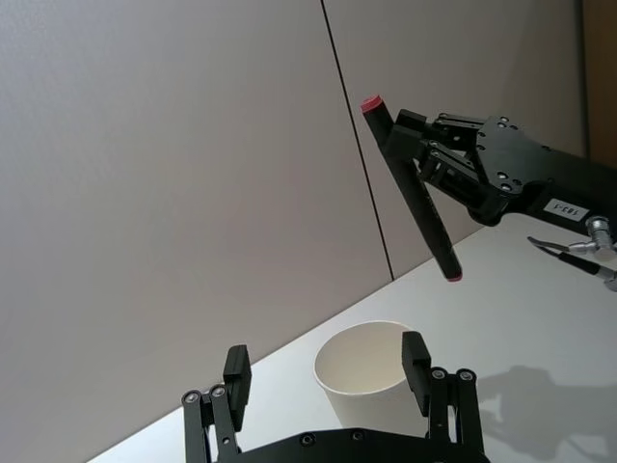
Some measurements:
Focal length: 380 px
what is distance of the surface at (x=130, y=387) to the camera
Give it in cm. About 44.4 cm
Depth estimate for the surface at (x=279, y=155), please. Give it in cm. About 50.2 cm
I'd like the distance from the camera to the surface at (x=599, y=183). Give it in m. About 0.218 m
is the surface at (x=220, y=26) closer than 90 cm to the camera Yes
